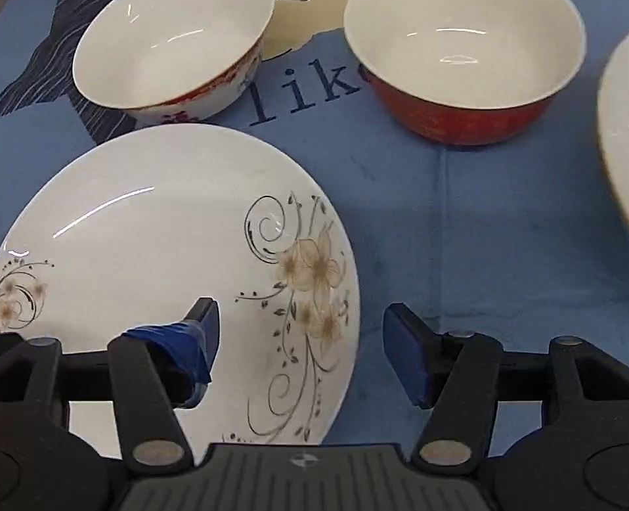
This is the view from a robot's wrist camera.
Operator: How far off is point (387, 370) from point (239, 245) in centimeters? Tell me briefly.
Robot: 8.3 centimetres or so.
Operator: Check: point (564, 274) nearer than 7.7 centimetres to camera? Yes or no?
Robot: No
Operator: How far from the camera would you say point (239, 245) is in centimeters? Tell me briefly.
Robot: 21.4 centimetres, roughly.
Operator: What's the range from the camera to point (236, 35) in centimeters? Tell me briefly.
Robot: Close to 25.5 centimetres.
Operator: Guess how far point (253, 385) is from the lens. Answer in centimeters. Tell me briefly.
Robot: Depth: 19.0 centimetres.
